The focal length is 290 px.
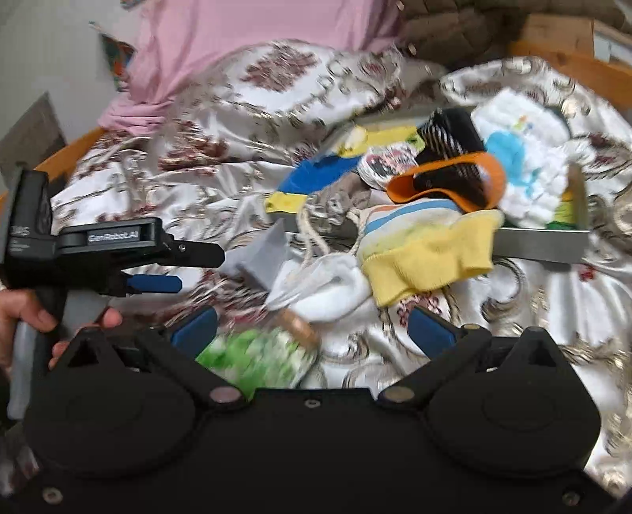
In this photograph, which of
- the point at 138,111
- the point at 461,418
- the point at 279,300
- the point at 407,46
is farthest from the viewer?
the point at 138,111

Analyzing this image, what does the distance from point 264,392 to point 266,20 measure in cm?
102.3

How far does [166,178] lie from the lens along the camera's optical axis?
0.52 metres

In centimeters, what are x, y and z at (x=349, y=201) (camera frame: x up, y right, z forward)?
(3.7, 3.0, 28.3)

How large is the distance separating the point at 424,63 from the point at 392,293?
62.6 cm

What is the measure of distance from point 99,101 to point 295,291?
1425 millimetres

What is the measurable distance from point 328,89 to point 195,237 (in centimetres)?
37.2

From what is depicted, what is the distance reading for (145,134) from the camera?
73.1cm

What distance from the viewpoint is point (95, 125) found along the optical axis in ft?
3.41

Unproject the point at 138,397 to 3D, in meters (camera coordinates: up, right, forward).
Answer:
(-0.033, -0.038, 0.046)

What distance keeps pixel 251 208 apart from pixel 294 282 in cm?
21.5

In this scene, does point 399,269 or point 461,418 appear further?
point 399,269

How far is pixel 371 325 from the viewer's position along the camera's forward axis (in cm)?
22.3

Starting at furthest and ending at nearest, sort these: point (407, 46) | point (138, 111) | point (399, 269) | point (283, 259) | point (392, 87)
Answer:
point (138, 111)
point (407, 46)
point (392, 87)
point (283, 259)
point (399, 269)

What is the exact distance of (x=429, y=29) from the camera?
521 millimetres

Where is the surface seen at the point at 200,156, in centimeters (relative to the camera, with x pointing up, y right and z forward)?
(16.0, -22.6, 51.7)

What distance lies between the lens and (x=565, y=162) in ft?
0.54

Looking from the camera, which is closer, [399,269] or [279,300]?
[399,269]

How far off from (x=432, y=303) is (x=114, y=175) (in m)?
0.65

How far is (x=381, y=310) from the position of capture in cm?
22.6

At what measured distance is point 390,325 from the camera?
0.22 meters

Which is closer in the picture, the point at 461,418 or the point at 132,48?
the point at 461,418

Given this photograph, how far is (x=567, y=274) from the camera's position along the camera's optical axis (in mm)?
184
